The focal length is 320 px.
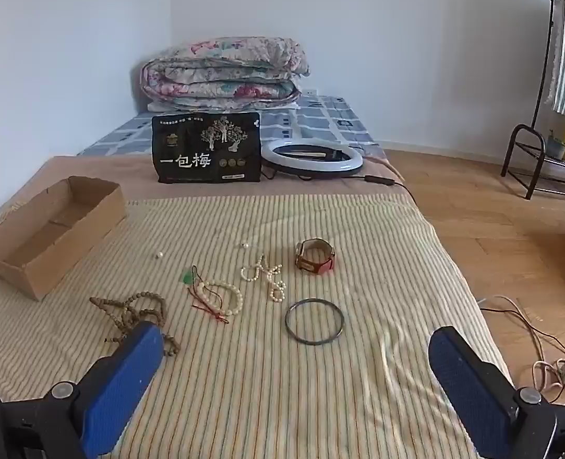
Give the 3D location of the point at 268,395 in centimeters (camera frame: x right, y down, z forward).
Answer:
(-1.5, 16.3, 28.6)

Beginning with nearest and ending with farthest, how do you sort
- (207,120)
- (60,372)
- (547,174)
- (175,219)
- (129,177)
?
(60,372), (175,219), (207,120), (129,177), (547,174)

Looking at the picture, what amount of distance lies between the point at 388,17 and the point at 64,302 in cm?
193.7

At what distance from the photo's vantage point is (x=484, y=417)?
62 millimetres

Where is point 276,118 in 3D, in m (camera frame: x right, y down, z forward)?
(-0.026, -0.433, 1.206)

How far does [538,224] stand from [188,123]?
5.258 feet

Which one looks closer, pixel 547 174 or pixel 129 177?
pixel 129 177

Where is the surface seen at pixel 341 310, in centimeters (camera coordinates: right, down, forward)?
(7.3, 10.0, 38.4)

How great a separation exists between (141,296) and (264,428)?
231 mm

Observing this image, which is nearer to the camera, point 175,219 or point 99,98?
point 175,219

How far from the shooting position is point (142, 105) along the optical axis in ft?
4.462

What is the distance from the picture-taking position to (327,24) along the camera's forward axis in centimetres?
152.2

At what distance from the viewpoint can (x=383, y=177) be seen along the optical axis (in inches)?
28.91

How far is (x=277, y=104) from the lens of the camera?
52.90 inches

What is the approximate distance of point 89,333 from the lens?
1.082 feet

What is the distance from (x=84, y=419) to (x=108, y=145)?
1.103m

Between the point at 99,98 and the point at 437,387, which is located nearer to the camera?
the point at 437,387

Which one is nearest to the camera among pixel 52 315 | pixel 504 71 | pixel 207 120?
pixel 52 315

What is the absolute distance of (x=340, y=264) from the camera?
45.9 cm

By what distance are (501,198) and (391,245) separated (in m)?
1.380

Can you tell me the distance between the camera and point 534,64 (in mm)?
1460

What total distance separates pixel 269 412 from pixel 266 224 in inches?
12.64

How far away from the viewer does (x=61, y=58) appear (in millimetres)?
724
